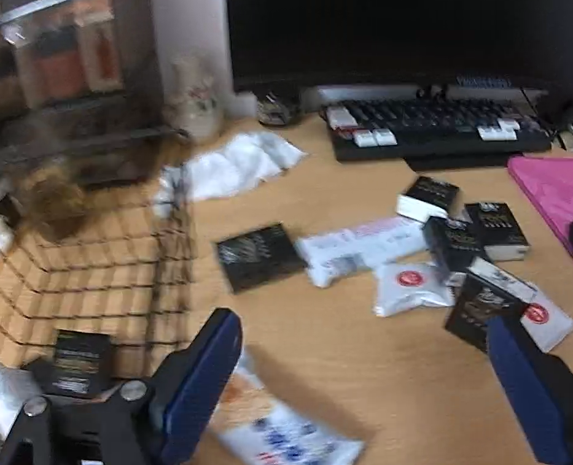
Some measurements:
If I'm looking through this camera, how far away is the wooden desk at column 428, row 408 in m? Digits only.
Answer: 0.218
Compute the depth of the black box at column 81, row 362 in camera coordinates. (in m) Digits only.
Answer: 0.230
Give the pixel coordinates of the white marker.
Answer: No white marker in view
